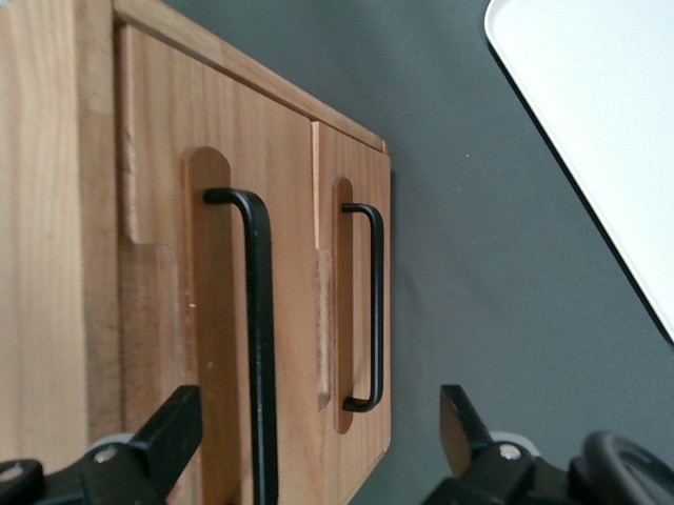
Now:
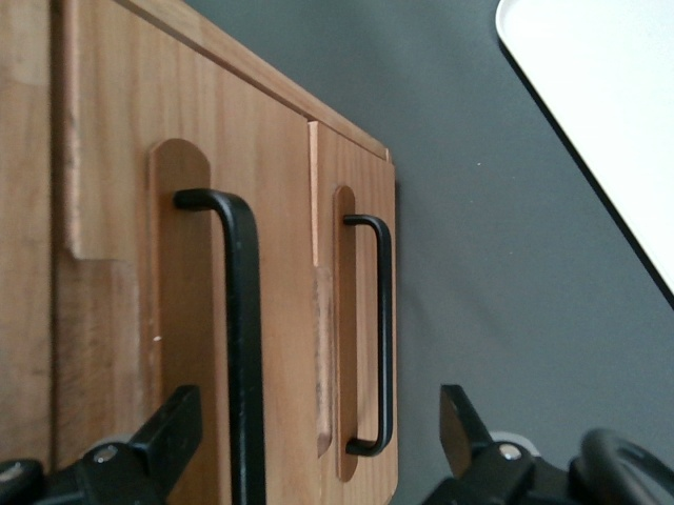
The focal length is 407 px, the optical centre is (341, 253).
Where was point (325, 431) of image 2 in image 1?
[325, 391]
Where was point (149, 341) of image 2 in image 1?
[186, 307]
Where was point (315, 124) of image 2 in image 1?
[317, 124]
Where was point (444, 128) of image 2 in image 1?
[437, 122]
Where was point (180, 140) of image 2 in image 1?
[207, 147]
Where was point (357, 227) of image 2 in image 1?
[354, 214]
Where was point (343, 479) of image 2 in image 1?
[340, 431]
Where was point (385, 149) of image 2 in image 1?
[382, 141]
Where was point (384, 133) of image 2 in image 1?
[382, 125]
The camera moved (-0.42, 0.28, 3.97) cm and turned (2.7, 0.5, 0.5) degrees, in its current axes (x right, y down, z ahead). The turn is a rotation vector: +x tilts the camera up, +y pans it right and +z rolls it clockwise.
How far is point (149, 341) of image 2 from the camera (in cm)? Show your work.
Same point in image 1: (186, 307)
Lens distortion: small
Without the rotation = (186, 307) rotated by (-2.7, -0.5, -0.5) degrees = (181, 328)
Disparity in x = 181 - 149 = 32 px
Pixels from centre = 181 - 341 = -160 px
Depth = (focal length * move right - pixels from centre * move ahead) / disparity = (407 * (-0.42) - (-160) * 3.97) / 32 = (-170.94 - (-635.2)) / 32 = 464.26 / 32 = 14.5 cm
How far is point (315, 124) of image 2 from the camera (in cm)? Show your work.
Same point in image 1: (317, 124)
Lens distortion: small
Without the rotation = (317, 124) rotated by (-2.7, -0.5, -0.5) degrees = (313, 145)
Disparity in y = 145 - 124 = 21 px
Pixels from centre = 145 - 253 = -108 px
Depth = (focal length * move down - pixels from centre * move ahead) / disparity = (407 * 0.28 - (-108) * 3.97) / 21 = (113.96 - (-428.76)) / 21 = 542.72 / 21 = 25.8 cm
